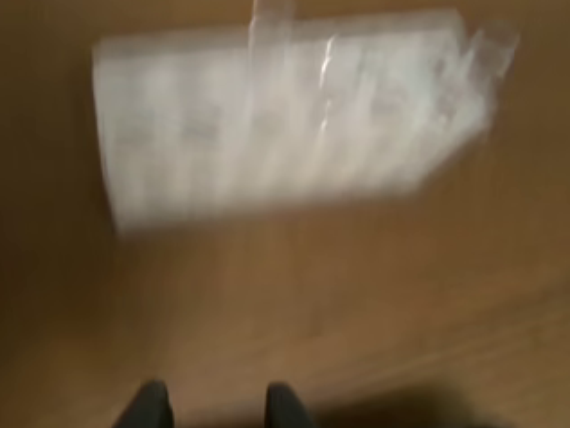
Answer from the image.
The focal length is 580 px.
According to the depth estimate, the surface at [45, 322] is 29.5 cm from the camera.
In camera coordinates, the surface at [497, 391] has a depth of 33.5 cm.
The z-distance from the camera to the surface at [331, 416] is 31.1 cm.
